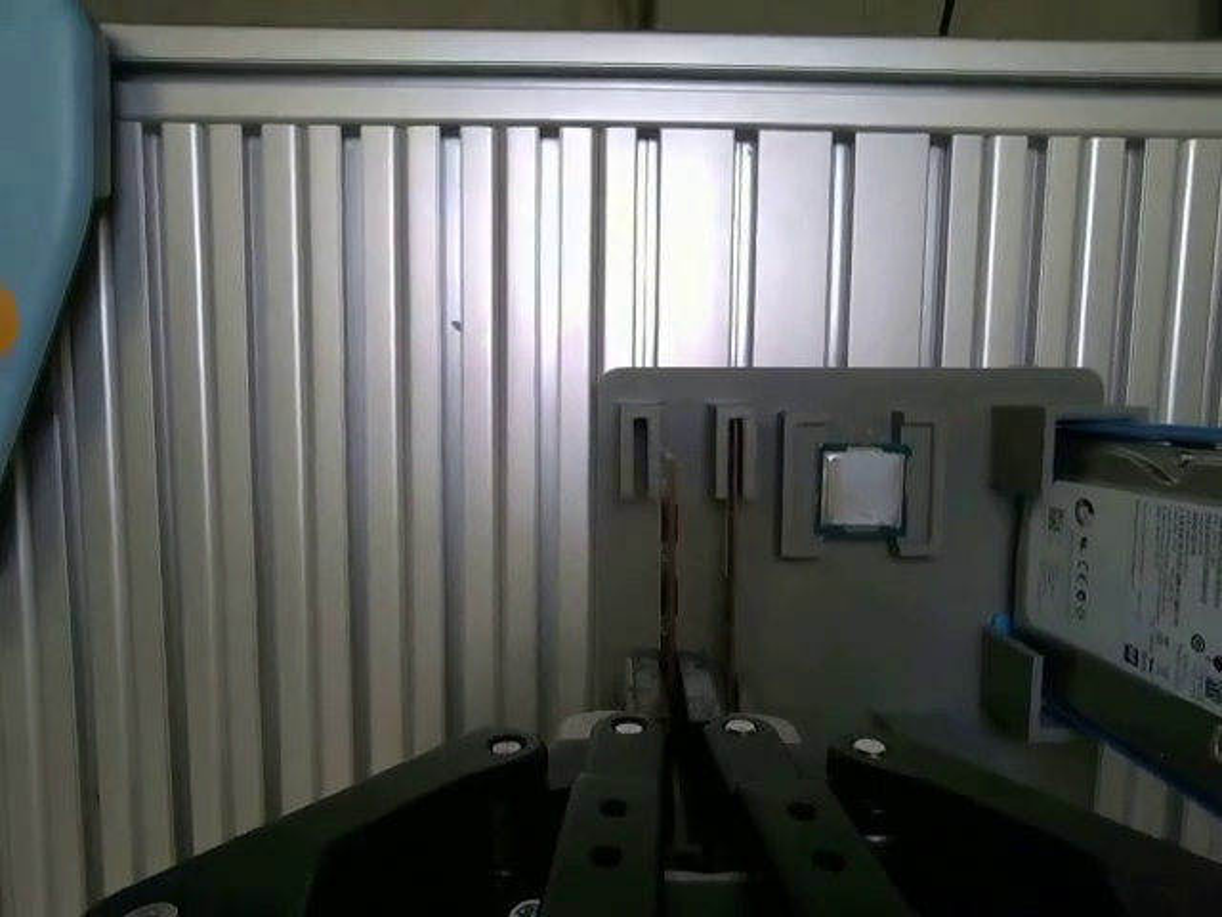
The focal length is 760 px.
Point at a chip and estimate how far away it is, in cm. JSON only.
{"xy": [863, 490], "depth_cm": 29.3}
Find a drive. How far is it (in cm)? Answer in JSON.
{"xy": [1127, 575], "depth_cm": 24.1}
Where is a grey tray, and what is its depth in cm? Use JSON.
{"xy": [821, 633], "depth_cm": 31.0}
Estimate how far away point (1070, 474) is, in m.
0.269
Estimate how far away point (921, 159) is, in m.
0.300
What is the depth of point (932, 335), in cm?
30.7
